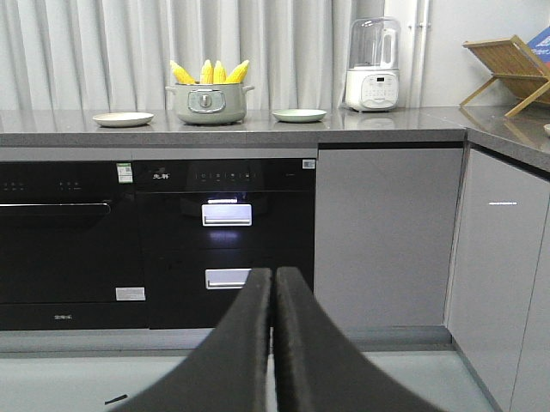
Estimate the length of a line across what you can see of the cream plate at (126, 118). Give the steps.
True span ≈ 18.0 cm
Edge pixels: (94, 120), (152, 118)
Span in the image = sqrt((152 - 94)^2 + (120 - 118)^2) = 58 px
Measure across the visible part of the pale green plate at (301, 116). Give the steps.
True span ≈ 17.8 cm
Edge pixels: (273, 116), (325, 116)
Span in the image = 325 - 273 = 52 px
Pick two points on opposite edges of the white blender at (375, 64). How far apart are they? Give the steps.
True span ≈ 20.6 cm
Edge pixels: (349, 64), (397, 64)
Span in the image = 397 - 349 = 48 px
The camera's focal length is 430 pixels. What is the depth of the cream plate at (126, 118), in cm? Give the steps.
Distance = focal length * true span / span in the image = 430 * 18.0 / 58 = 133.4 cm
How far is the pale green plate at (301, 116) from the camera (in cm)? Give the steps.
Distance = focal length * true span / span in the image = 430 * 17.8 / 52 = 147.2 cm
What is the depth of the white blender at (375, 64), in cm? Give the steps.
Distance = focal length * true span / span in the image = 430 * 20.6 / 48 = 184.5 cm
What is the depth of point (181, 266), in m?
1.45
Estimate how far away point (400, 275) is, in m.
1.46
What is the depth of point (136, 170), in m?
1.34
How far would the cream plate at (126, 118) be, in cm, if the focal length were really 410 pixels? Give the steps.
Distance = focal length * true span / span in the image = 410 * 18.0 / 58 = 127.2 cm
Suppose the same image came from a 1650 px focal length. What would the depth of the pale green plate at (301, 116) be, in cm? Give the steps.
Distance = focal length * true span / span in the image = 1650 * 17.8 / 52 = 564.8 cm
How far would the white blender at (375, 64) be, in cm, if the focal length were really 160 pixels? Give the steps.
Distance = focal length * true span / span in the image = 160 * 20.6 / 48 = 68.7 cm
